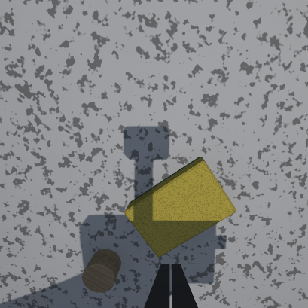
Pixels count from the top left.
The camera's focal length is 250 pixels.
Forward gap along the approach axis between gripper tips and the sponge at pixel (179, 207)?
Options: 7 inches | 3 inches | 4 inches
4 inches

